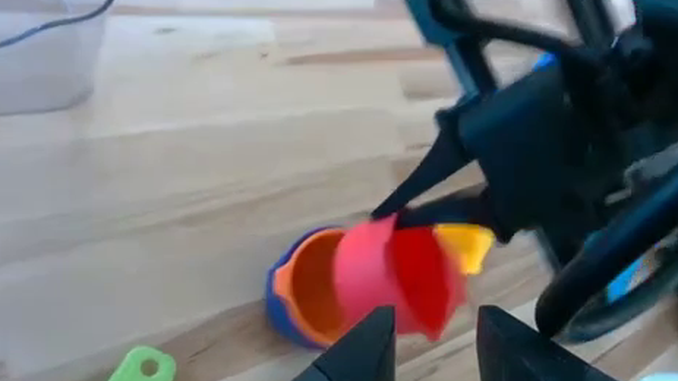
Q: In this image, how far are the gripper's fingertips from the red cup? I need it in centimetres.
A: The gap from the gripper tips to the red cup is around 17.1 cm.
